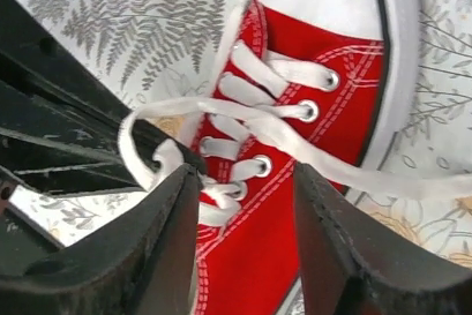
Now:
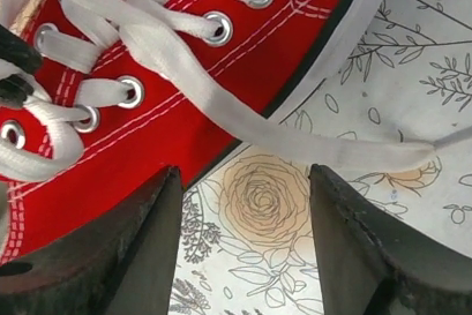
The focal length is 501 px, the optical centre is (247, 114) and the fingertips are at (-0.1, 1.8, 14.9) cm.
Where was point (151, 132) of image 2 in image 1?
[282, 192]
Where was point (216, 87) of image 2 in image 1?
[317, 150]
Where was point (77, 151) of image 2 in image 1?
[236, 214]
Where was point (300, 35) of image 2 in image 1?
[363, 101]
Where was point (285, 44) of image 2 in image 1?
[355, 110]
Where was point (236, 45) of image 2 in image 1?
[322, 118]
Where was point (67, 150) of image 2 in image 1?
[229, 213]
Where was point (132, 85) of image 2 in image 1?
[263, 161]
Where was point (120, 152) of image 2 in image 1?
[265, 212]
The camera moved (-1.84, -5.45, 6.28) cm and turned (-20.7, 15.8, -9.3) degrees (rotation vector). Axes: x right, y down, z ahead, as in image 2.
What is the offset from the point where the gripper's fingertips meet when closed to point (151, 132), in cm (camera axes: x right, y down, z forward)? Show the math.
In image 1: (282, 192)
Lens distortion: small
Corrected for the turn = (282, 192) rotated by (20.7, -15.8, 9.3) degrees = (143, 1)
Shift in y = 1 - 132 = -131 px
Pixels from centre = 1 - 114 = -113 px
Depth = (focal length * move down - pixels from centre * move ahead) / shift = (501 * (-5.45) - (-113) * 6.28) / (-131) = (-2730.45 - (-709.64)) / (-131) = -2020.81 / (-131) = 15.4 cm
Right of the camera = (x - centre x) * depth / focal length = (151 - 247) * 15.4 / 501 = -3.0 cm
Down from the camera = (y - centre y) * depth / focal length = (132 - 114) * 15.4 / 501 = 0.6 cm
Offset = (right, down, depth) - fingertips = (-3.0, 0.6, 15.4) - (-0.1, 1.8, 14.9) = (-2.9, -1.2, 0.5) cm
Would the fingertips close on that exact spot? maybe
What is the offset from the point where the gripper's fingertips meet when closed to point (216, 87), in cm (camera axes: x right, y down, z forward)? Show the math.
In image 1: (317, 150)
Lens distortion: small
Corrected for the turn = (317, 150) rotated by (20.7, -15.8, 9.3) degrees = (185, -36)
Shift in y = -36 - 87 = -123 px
Pixels from centre = -36 - 114 = -150 px
Depth = (focal length * move down - pixels from centre * move ahead) / shift = (501 * (-5.45) - (-150) * 6.28) / (-123) = (-2730.45 - (-942)) / (-123) = -1788.45 / (-123) = 14.5 cm
Right of the camera = (x - centre x) * depth / focal length = (216 - 247) * 14.5 / 501 = -0.9 cm
Down from the camera = (y - centre y) * depth / focal length = (87 - 114) * 14.5 / 501 = -0.8 cm
Offset = (right, down, depth) - fingertips = (-0.9, -0.8, 14.5) - (-0.1, 1.8, 14.9) = (-0.8, -2.6, -0.4) cm
Would the fingertips close on that exact spot? no
